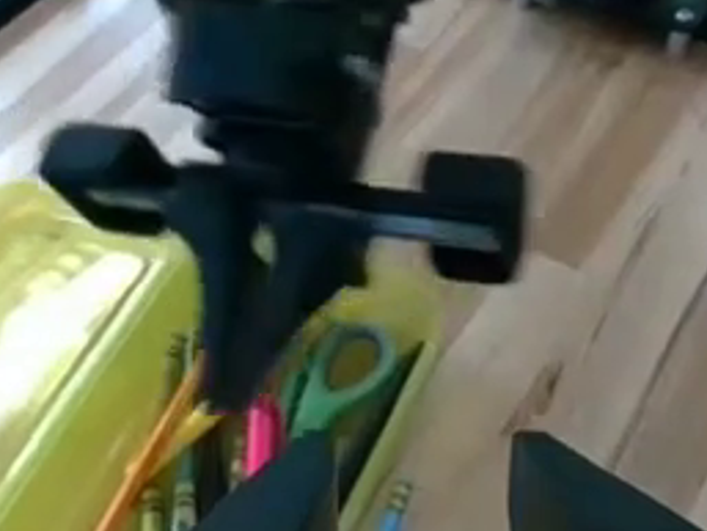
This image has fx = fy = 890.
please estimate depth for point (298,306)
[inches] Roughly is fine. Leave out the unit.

13

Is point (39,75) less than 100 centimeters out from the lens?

Yes

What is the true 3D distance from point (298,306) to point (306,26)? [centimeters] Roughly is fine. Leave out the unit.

10

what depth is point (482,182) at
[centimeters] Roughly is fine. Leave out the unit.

31

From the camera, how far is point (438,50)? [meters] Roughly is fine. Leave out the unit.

0.60

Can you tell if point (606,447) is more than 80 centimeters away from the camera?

No

